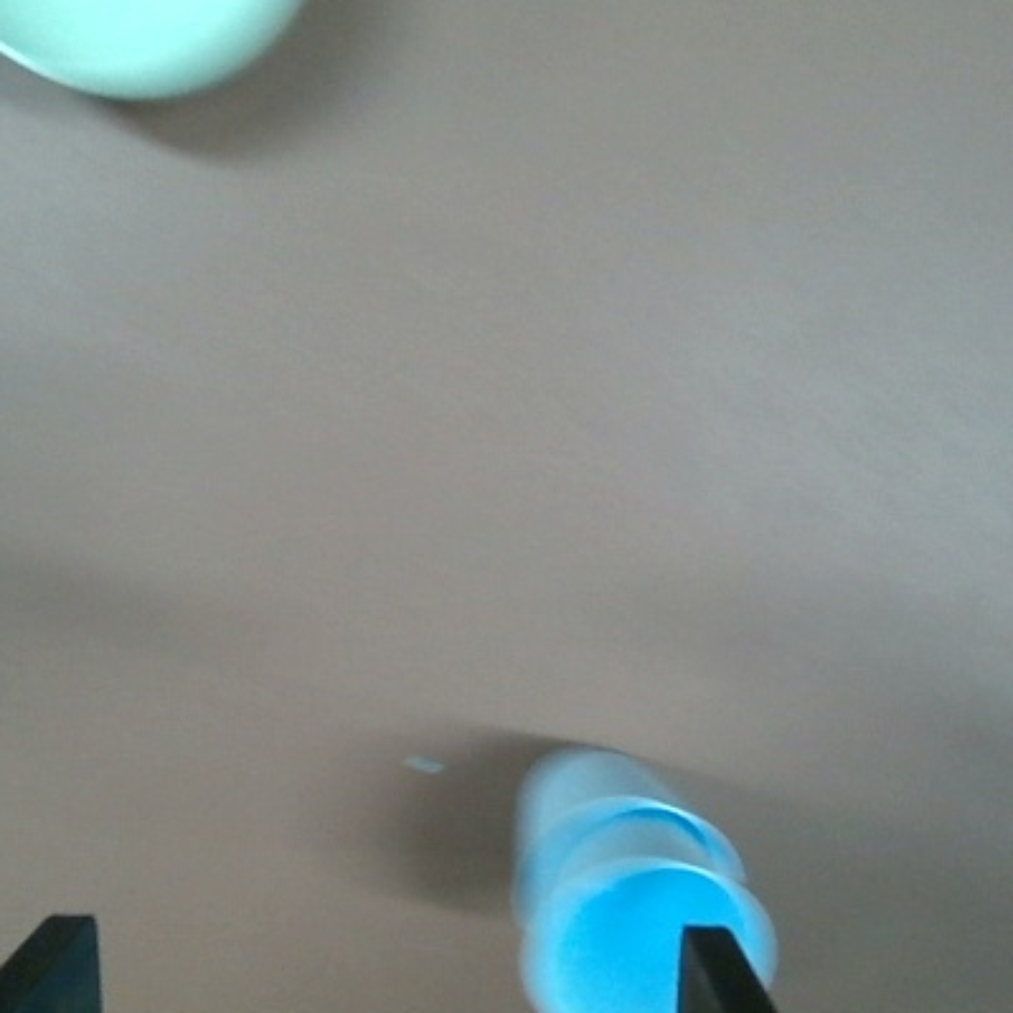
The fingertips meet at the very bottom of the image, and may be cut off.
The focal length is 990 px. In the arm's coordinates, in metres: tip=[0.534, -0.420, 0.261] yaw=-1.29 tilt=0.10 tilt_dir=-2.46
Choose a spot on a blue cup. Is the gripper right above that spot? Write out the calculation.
Blue cup: at (623, 867)
Going straight down, the gripper lands at: (402, 638)
Error right in the picture ≈ 0.072 m
Error up in the picture ≈ -0.054 m
Picture right, in the arm's axes = (cos(yaw), sin(yaw)) = (cos(-1.29), sin(-1.29)) = (0.277, -0.961)
Picture up, in the arm's axes = (-sin(yaw), cos(yaw)) = (0.961, 0.277)
Move = error right × picture right + error up × picture up = 0.072 × (0.277, -0.961) + (-0.054) × (0.961, 0.277) = (-0.032, -0.084) m
New position = tip + move = (0.534, -0.420) + (-0.032, -0.084) = (0.502, -0.504) m
Distance to move = √((-0.032)² + (-0.084)²) = 0.090 m
Lined up (within 0.02 m)? 0.090 ≥ 0.02, so no
